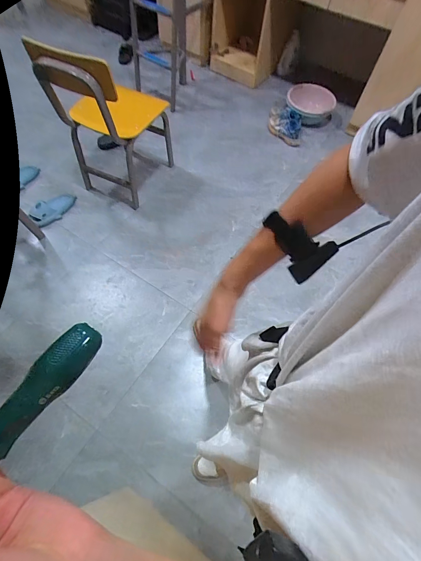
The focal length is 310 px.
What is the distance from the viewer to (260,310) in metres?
1.427

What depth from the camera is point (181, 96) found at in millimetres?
2197

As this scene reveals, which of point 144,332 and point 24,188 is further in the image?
point 24,188

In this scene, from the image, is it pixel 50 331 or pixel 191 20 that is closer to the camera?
pixel 50 331

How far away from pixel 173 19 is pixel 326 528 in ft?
8.025

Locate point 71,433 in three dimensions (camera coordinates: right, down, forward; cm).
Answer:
(-51.0, 56.2, 114.4)

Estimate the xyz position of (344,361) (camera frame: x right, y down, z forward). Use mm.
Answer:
(101, 61, 234)

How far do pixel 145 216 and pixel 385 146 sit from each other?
1.466 m

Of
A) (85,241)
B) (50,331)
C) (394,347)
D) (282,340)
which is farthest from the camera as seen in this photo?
(85,241)

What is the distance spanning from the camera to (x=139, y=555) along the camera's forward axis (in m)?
0.193

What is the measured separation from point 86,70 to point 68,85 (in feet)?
0.427

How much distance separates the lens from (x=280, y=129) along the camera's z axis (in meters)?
1.940

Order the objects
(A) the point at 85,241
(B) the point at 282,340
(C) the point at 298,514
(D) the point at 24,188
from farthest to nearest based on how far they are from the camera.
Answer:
(D) the point at 24,188 > (A) the point at 85,241 > (B) the point at 282,340 > (C) the point at 298,514

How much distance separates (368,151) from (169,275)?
1216 mm

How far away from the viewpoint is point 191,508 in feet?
3.451

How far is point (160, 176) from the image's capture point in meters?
1.792

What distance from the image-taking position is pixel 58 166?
1.736 m

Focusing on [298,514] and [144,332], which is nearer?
[298,514]

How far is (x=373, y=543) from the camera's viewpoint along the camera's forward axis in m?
0.169

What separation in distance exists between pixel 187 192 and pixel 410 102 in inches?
60.87

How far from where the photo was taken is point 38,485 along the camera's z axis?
3.473ft

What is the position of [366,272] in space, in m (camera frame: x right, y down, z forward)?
(0.123, -0.006, 0.245)

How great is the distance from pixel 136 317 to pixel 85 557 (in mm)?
1212
